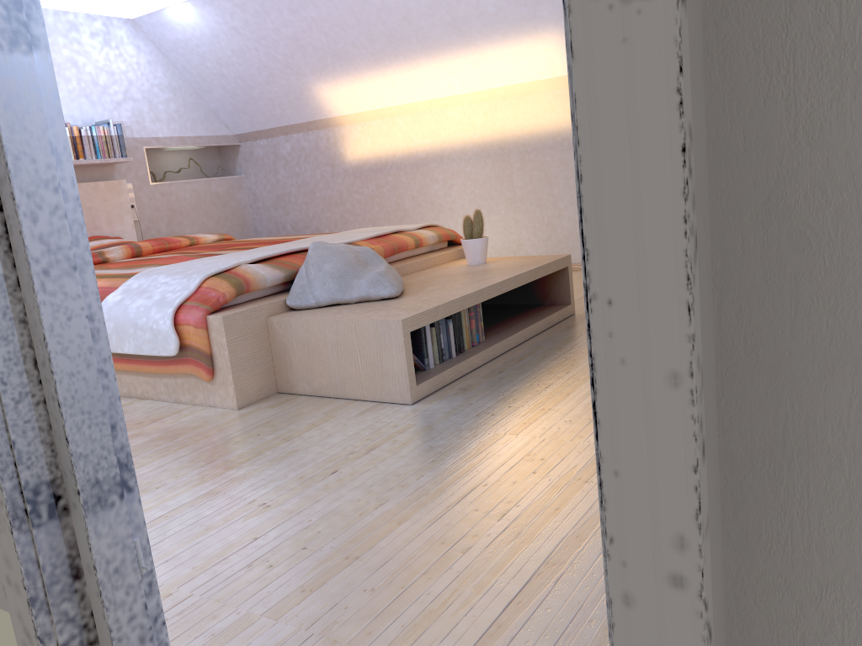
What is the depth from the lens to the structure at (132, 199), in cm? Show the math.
Edges: (129, 182), (136, 221)
Real size across the view ≈ 30.2 cm
Size in pixels = √((136 - 129)² + (221 - 182)²) = 40 px
Focal length ≈ 750 px
Distance from the camera = focal length × real size / size in pixels = 750 × 30.2 / 40 = 566.2 cm
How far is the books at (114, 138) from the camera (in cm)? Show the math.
Edges: (96, 121), (126, 157)
Real size across the view ≈ 34.7 cm
Size in pixels = √((126 - 96)² + (157 - 121)²) = 47 px
Distance from the camera = focal length × real size / size in pixels = 750 × 34.7 / 47 = 553.7 cm
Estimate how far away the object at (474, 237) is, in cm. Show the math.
Edges: (468, 215), (479, 264)
Real size across the view ≈ 25.6 cm
Size in pixels = √((479 - 468)² + (264 - 215)²) = 50 px
Distance from the camera = focal length × real size / size in pixels = 750 × 25.6 / 50 = 384.0 cm
